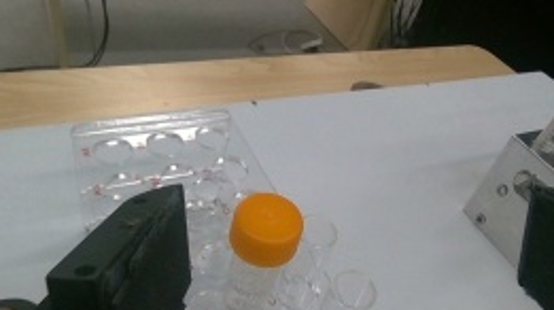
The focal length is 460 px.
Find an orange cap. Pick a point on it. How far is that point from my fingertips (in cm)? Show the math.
Where the fingertips would meet: at (348, 214), depth ≈ 11.2 cm
Orange cap: at (268, 224), depth ≈ 13.3 cm
Ahead = object depth - fingertip depth = 13.3 - 11.2 = 2.1 cm
Right of the fingertips ≈ -2.1 cm
Down from the fingertips ≈ 0.3 cm
Total distance = √(ahead² + right² + down²) = √(2.1² + (-2.1)² + 0.3²) = 3.0 cm
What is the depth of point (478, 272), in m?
0.31
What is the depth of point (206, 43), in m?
1.84
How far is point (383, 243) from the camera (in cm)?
30.9
